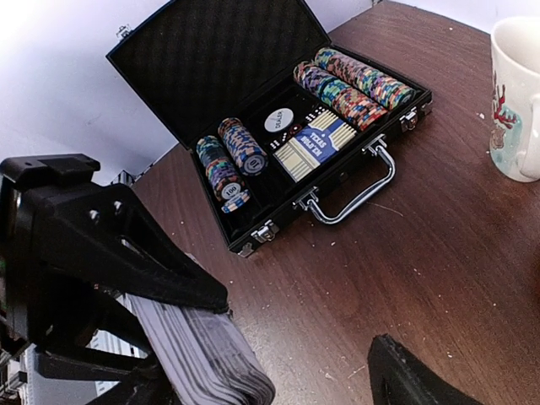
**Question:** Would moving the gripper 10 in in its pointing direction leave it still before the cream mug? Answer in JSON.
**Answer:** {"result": false}

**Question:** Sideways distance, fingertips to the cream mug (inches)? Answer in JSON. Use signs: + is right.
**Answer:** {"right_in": 8.2}

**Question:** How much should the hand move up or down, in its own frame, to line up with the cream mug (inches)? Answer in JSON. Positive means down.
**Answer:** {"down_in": -2.3}

